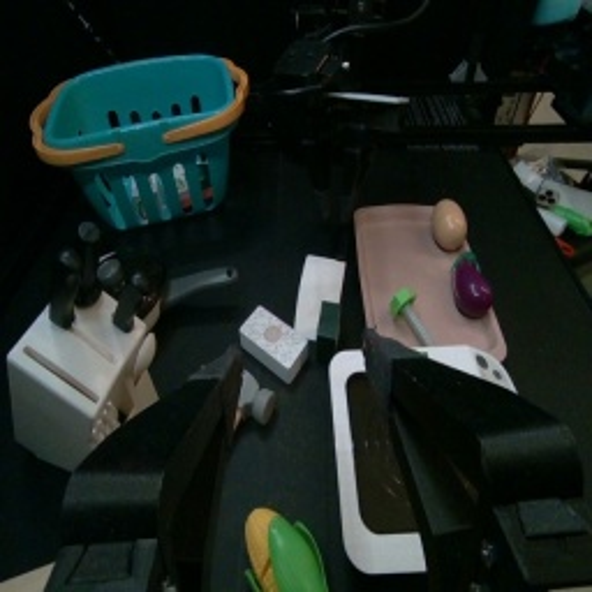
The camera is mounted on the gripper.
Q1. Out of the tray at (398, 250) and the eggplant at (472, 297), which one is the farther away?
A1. The tray

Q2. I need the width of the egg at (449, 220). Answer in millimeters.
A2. About 42 mm

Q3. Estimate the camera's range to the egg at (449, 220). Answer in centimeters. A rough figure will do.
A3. About 46 cm

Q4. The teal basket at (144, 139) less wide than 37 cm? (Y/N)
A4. Y

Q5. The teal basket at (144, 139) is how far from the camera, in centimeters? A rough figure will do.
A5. About 43 cm

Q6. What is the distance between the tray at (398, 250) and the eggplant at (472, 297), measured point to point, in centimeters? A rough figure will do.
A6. About 11 cm

